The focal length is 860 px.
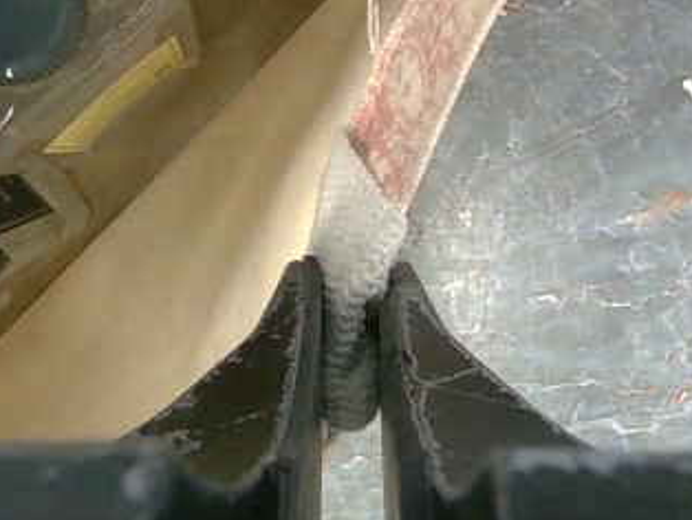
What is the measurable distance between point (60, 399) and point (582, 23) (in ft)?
0.81

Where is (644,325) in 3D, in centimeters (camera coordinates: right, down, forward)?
(13.2, 2.8, 38.0)

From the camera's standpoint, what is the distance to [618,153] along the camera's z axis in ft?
1.19

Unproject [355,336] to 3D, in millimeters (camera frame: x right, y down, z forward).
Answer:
(2, 11, 132)

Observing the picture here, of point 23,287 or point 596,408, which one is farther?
point 596,408

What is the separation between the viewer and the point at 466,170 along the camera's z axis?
0.37 meters

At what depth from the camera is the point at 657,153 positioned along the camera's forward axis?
14.25 inches

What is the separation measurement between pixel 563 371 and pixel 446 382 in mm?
306

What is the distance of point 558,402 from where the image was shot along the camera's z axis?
38.9 centimetres

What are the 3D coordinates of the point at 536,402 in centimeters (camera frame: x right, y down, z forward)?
(8.6, 6.3, 39.0)

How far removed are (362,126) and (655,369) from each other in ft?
0.96

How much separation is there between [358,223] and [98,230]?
26.3cm

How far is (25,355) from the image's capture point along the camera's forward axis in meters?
0.32

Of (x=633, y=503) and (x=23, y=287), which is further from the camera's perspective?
(x=23, y=287)

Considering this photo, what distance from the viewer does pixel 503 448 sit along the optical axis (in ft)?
0.25

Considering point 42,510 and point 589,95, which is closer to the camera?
point 42,510

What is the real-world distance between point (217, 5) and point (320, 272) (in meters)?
0.24

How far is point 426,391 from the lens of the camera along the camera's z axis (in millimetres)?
92

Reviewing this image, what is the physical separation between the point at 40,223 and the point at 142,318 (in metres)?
0.07

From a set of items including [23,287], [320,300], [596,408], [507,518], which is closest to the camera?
[507,518]

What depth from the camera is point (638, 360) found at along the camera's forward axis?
1.258ft

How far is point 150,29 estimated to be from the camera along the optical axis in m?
0.22

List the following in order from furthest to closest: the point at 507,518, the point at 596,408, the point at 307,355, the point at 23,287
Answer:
the point at 596,408 > the point at 23,287 > the point at 307,355 > the point at 507,518
